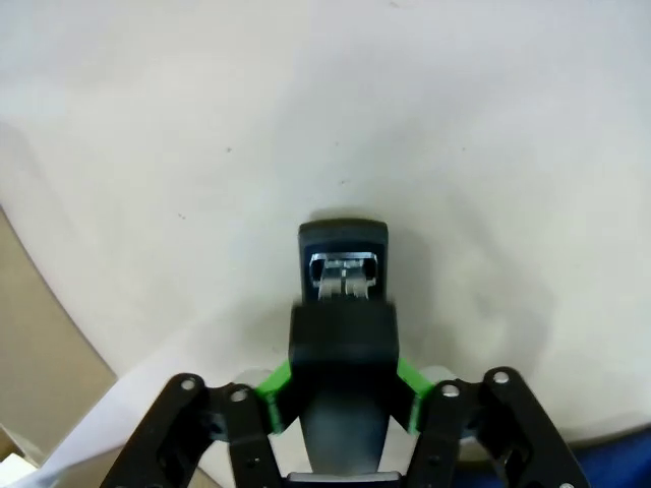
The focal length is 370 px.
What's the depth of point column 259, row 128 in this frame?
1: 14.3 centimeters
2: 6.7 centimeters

1

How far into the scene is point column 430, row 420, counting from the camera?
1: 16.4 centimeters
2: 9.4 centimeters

2

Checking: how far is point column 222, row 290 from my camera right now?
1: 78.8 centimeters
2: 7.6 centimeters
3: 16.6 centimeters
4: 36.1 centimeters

3

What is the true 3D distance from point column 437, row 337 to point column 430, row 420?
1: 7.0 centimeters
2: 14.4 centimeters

1

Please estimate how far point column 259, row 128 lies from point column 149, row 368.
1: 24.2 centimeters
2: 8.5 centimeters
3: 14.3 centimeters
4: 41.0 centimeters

3

